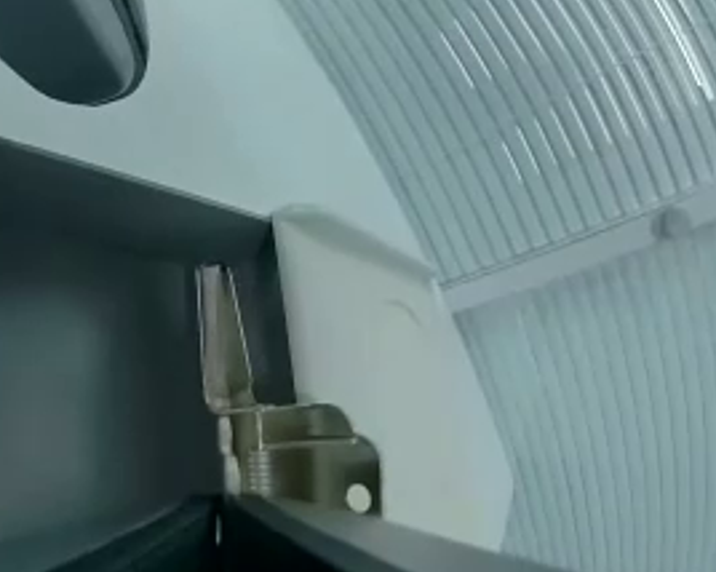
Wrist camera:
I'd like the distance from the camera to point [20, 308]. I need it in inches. That's 4.6in.
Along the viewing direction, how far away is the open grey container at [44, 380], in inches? Around 4.7in.
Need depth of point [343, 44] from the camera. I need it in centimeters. Approximately 49.3cm.
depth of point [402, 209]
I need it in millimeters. Roughly 537mm.
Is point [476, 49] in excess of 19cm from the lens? Yes.
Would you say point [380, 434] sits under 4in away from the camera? No.
